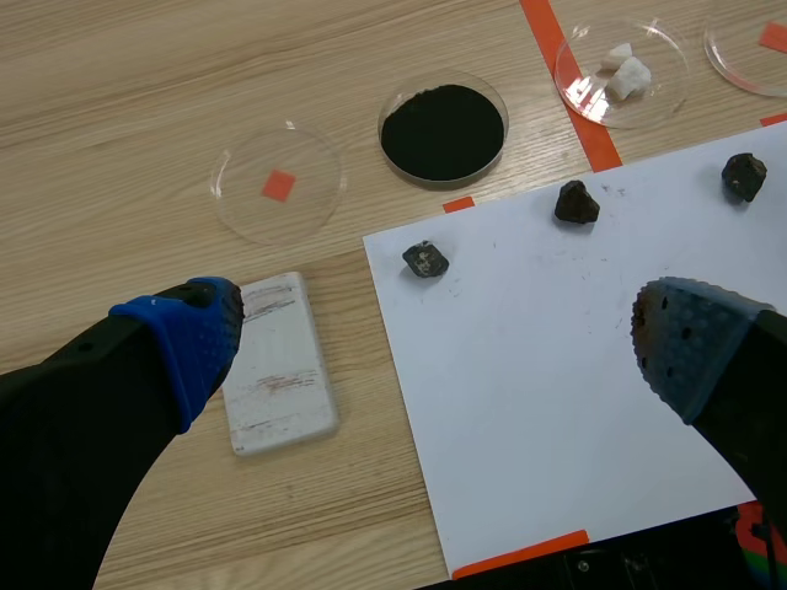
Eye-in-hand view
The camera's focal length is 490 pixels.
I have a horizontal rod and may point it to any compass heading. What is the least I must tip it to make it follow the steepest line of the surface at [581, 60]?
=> 0 degrees
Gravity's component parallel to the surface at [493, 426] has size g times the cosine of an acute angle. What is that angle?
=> 90 degrees
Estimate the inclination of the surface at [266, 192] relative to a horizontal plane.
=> 0 degrees
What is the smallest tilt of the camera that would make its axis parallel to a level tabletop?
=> 72 degrees
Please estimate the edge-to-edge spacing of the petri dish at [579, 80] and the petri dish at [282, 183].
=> 16.0 centimetres
